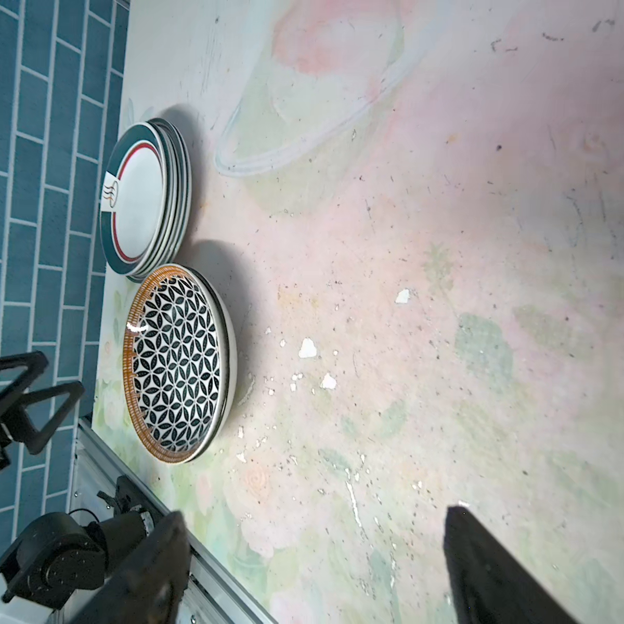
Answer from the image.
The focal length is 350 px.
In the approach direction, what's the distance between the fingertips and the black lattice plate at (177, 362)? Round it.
0.30 meters

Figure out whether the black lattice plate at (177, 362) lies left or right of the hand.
Left

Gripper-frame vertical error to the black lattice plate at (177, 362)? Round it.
0.15 meters down

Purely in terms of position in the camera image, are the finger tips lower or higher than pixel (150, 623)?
Higher

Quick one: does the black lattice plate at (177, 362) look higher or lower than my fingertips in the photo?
Higher

